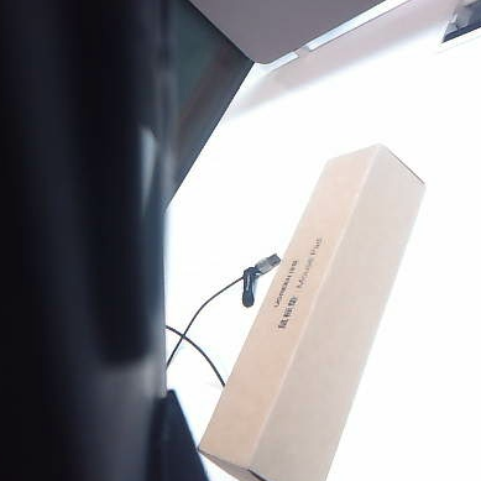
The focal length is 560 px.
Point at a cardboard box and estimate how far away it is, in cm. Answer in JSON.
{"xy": [277, 422], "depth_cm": 39.2}
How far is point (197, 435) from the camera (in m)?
0.550
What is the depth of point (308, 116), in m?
0.814
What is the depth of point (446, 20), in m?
0.680
